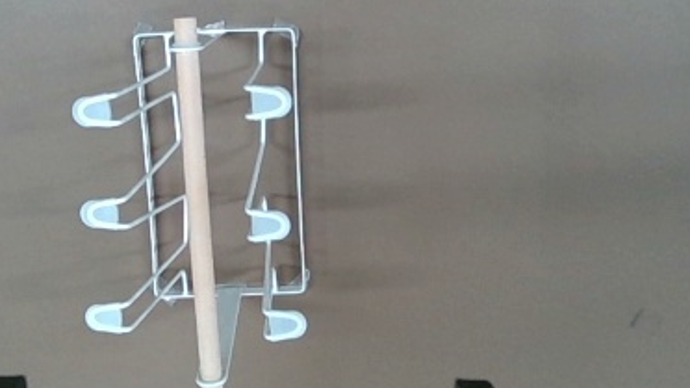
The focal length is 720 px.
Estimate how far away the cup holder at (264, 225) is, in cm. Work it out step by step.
True span ≈ 23.4 cm
Edge pixels: (184, 17), (198, 386)
Span in the image = √((198 - 184)² + (386 - 17)²) = 369 px
Distance = focal length · true span / span in the image = 720 · 23.4 / 369 = 45.7 cm
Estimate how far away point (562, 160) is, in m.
0.608
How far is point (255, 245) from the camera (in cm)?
62.8
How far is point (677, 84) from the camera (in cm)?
59.4
